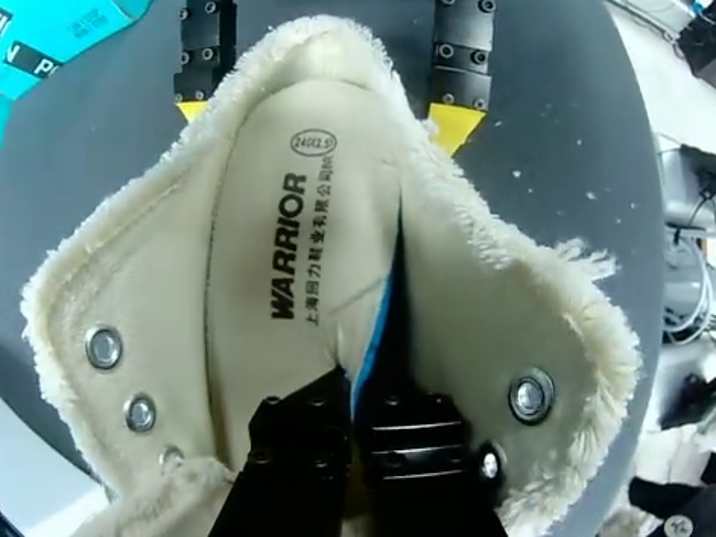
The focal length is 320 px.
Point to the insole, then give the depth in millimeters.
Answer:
(291, 230), 103 millimeters

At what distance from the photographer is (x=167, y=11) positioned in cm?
14.8

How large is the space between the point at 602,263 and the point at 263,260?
0.520 feet

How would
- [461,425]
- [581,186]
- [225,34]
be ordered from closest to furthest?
[461,425] → [225,34] → [581,186]

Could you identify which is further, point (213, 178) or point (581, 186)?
point (581, 186)

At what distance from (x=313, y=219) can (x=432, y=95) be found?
0.062m

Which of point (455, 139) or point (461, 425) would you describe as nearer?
point (461, 425)

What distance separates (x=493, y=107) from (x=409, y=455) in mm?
151

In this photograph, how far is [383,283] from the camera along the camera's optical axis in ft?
0.333

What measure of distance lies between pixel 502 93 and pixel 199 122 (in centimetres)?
14.1

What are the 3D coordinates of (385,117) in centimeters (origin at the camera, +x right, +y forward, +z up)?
(1.0, 10.2, 5.2)

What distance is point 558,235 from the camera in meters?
0.132

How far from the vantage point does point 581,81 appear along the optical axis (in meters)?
0.132

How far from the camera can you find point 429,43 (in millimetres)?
137

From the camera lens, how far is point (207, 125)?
3.64 inches

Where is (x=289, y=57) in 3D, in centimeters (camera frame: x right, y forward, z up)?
(-2.6, 10.2, 8.1)

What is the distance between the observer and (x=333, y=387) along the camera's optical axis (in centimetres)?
9.1

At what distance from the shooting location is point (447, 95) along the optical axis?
0.330 ft
